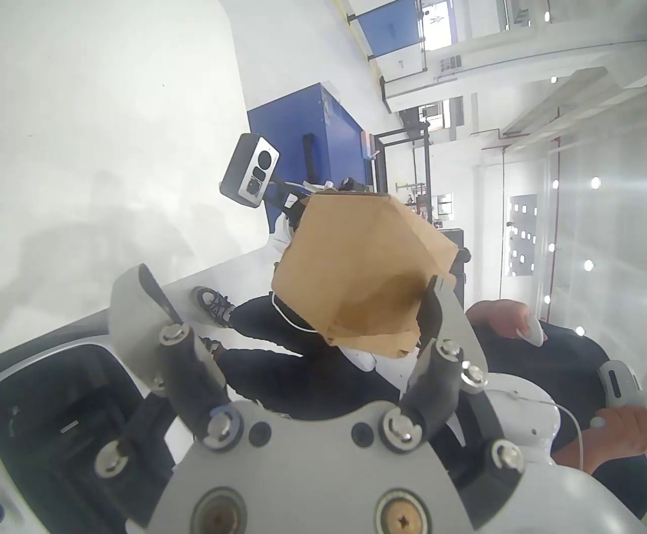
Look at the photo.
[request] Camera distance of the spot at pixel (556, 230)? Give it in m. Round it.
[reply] 5.4
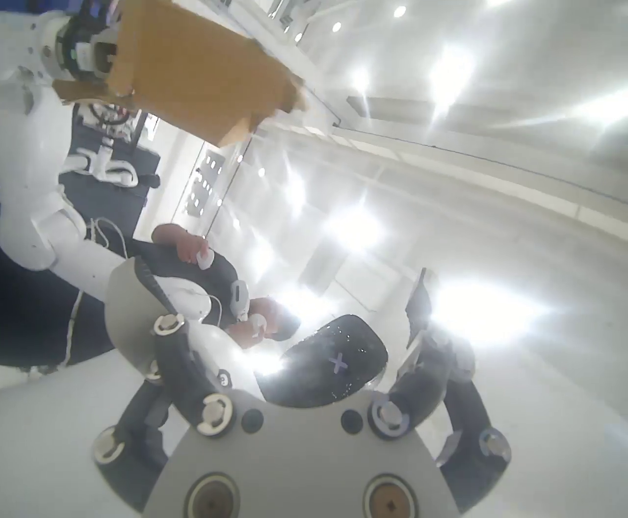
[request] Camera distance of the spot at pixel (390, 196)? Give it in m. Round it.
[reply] 5.3
